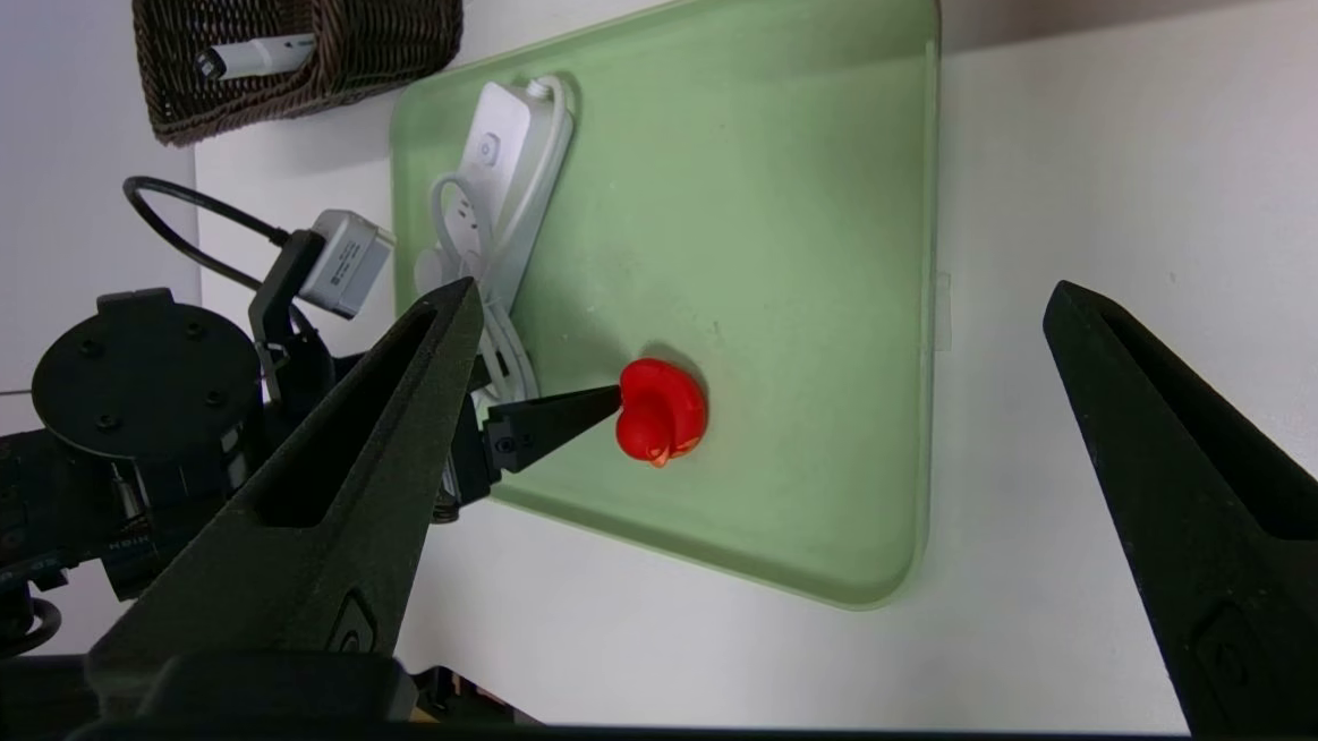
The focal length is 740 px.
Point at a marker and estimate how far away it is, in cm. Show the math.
Location: (255, 59)
Edge pixels: (195, 65), (313, 51)
Apparent size = √((313 − 195)² + (65 − 51)²) = 119 px
Physical size ≈ 6.1 cm
Distance = focal length × physical size / apparent size = 740 × 6.1 / 119 = 37.9 cm
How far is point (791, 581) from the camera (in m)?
0.334
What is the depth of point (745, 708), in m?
0.357
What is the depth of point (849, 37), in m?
0.302
